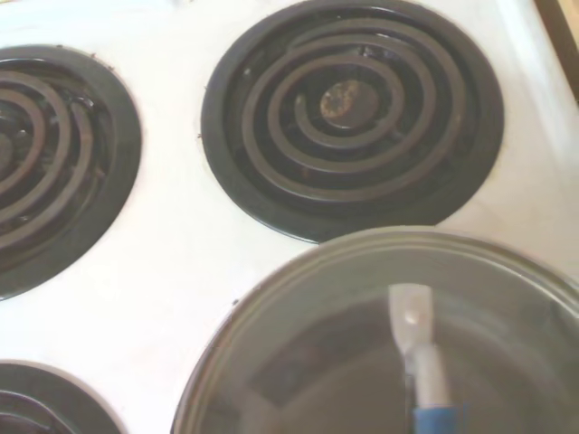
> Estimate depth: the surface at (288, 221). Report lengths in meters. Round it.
0.32 m
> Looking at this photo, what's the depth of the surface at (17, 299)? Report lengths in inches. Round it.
13 in
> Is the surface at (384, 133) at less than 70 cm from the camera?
Yes
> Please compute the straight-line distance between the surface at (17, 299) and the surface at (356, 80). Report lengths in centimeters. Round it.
25 cm
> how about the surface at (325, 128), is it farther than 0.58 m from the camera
No
